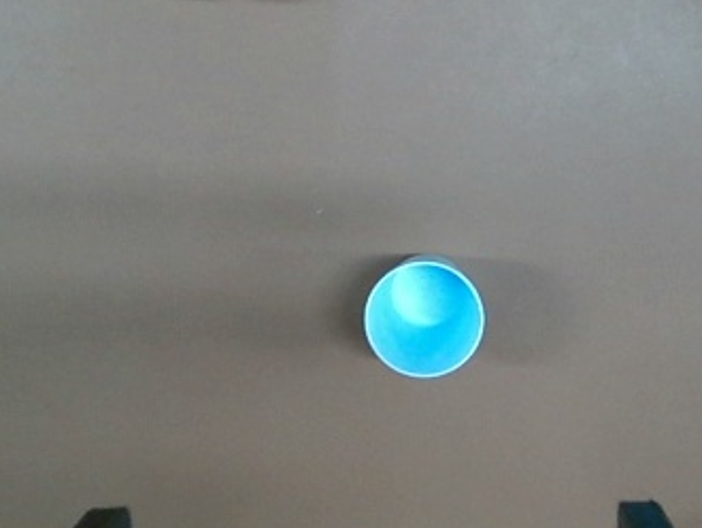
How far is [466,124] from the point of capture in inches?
23.16

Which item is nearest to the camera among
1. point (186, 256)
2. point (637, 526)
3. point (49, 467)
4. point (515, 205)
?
point (637, 526)

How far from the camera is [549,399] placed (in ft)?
2.040

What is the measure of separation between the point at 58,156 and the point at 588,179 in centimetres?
39.2

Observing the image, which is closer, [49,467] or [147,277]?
[147,277]

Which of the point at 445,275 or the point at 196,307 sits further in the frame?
the point at 196,307

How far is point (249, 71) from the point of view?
1.969 ft

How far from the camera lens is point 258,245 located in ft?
2.052

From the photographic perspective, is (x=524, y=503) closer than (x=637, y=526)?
No

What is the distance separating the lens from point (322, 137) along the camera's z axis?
60.3 centimetres

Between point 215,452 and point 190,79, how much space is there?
0.286 m

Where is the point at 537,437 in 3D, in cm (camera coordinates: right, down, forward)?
(14.3, 13.3, 62.9)

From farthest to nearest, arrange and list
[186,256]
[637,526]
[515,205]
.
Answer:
1. [186,256]
2. [515,205]
3. [637,526]

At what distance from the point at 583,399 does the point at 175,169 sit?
1.153ft

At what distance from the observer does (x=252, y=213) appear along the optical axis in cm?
62.1

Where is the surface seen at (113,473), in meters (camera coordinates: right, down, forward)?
(-0.184, 0.164, 0.678)

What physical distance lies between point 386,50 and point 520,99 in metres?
0.103

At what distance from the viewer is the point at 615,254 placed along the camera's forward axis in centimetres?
59.3

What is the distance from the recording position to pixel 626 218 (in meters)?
0.587

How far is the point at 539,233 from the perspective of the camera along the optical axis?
23.53 inches

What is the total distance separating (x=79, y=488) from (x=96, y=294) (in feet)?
0.522

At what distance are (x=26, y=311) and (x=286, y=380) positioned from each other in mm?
206

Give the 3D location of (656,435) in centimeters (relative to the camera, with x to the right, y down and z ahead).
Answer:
(23.3, 13.1, 61.7)
